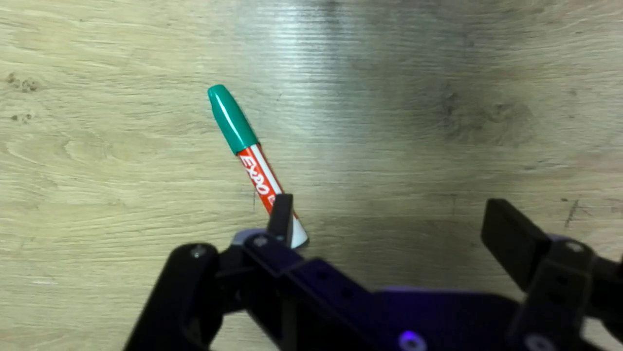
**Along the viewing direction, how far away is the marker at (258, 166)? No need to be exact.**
27 cm

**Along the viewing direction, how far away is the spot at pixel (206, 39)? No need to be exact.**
27 cm

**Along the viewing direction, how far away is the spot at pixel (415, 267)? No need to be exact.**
28 cm

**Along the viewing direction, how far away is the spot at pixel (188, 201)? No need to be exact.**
29 cm

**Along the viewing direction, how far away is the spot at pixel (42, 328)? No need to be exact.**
30 cm

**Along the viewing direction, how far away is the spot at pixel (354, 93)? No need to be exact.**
27 cm

